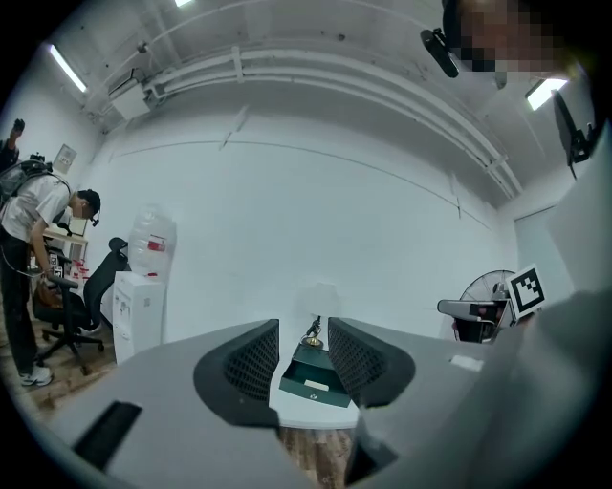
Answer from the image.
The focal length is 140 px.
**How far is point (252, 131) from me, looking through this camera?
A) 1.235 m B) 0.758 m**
A)

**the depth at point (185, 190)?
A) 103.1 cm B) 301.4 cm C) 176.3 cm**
A)

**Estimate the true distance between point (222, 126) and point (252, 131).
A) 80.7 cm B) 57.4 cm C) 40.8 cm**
C)

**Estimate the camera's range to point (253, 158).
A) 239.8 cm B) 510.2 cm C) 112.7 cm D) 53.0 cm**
C)

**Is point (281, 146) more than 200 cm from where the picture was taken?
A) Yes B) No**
B)

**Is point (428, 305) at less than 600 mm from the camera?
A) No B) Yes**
A)

